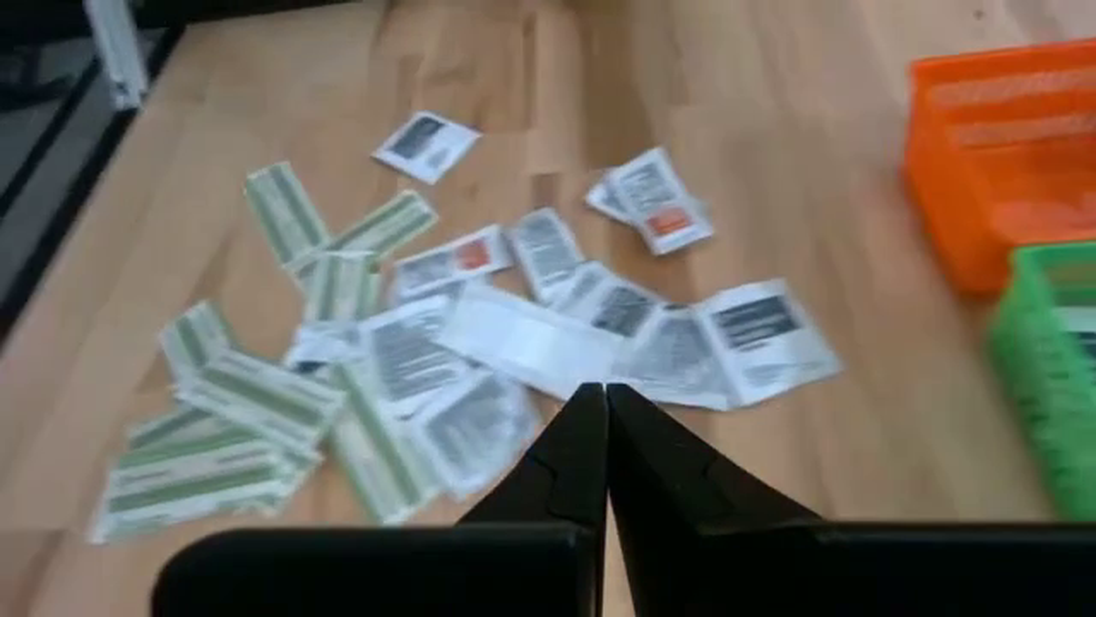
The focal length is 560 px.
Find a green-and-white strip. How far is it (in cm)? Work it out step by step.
Pixel: (295, 230)
Edges: (262, 227), (310, 200)
Size in the image = sqrt((310 - 262)^2 + (227 - 200)^2) = 55 px
Physical size: about 3.4 cm
Depth = focal length * physical size / size in the image = 560 * 3.4 / 55 = 34.6 cm
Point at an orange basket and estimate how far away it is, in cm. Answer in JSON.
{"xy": [1002, 125], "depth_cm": 28.6}
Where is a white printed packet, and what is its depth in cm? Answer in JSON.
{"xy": [432, 143], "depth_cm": 36.7}
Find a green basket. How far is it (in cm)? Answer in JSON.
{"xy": [1045, 365], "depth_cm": 20.4}
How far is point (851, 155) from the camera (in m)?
0.314
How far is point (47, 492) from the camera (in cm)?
27.6
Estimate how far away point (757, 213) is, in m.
0.303
